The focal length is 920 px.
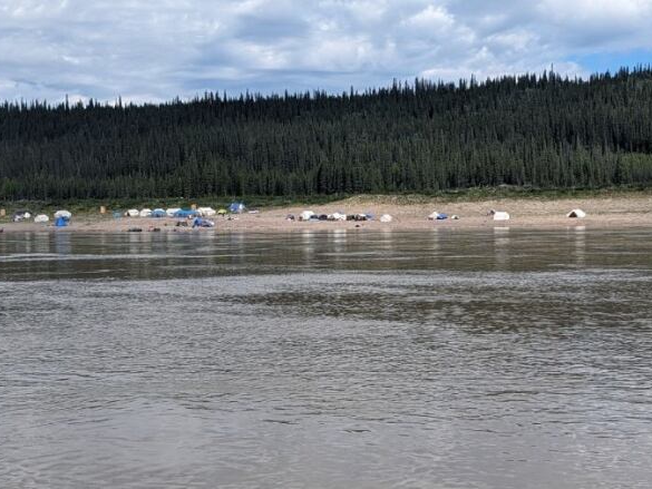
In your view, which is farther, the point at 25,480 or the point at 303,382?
the point at 303,382

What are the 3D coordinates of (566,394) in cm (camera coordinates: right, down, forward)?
(311, 194, 1196)

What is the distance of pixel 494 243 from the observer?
52.4 m

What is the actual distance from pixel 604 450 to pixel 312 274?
75.5ft

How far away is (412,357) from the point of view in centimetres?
1503

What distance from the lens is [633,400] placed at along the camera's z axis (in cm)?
1161

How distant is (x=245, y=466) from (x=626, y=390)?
18.4ft

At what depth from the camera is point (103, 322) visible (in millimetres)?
20008

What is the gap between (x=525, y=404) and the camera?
37.6ft

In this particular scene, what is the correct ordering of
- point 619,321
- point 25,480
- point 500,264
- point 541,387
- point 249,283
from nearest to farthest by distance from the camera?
point 25,480 → point 541,387 → point 619,321 → point 249,283 → point 500,264

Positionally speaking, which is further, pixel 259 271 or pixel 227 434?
pixel 259 271

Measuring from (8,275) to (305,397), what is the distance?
2486 cm

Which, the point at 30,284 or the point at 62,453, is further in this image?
the point at 30,284

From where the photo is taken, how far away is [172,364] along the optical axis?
48.3ft

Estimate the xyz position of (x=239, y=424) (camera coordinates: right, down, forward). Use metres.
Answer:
(-1.01, 2.10, 10.73)

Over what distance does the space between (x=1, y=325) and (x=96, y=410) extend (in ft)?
30.0

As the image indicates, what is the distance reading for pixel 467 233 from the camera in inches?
2761

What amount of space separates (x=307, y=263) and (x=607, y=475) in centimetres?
2968

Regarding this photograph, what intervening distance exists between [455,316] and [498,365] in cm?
583

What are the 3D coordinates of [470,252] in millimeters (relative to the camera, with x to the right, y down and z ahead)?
(6887, 371, 43988)

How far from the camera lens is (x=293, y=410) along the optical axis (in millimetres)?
11441

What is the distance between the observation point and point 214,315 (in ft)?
69.1

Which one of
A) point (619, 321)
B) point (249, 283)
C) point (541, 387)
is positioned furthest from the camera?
point (249, 283)
